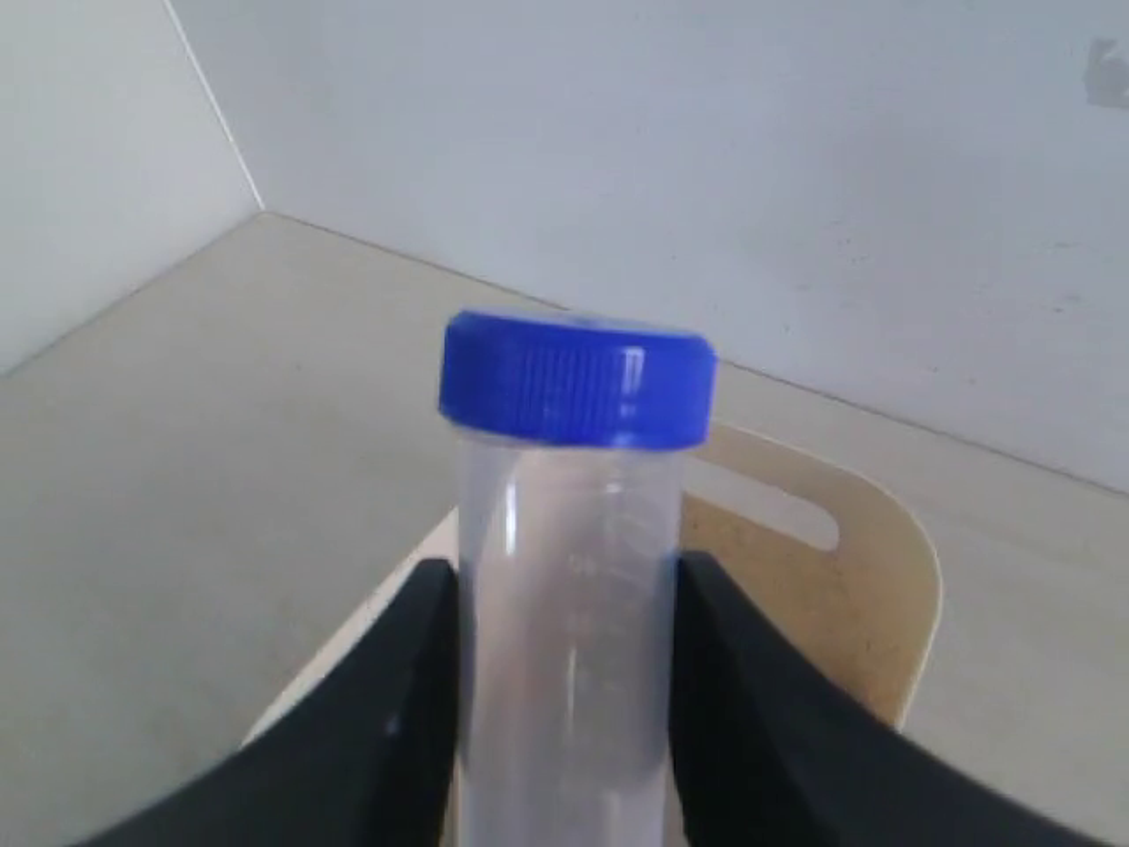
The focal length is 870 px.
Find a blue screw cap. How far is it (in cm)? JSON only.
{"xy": [575, 382], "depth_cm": 9.5}
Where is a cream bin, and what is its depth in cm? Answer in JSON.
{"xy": [831, 600], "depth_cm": 38.8}
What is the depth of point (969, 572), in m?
0.470
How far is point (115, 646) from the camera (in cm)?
51.6
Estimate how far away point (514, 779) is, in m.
0.102
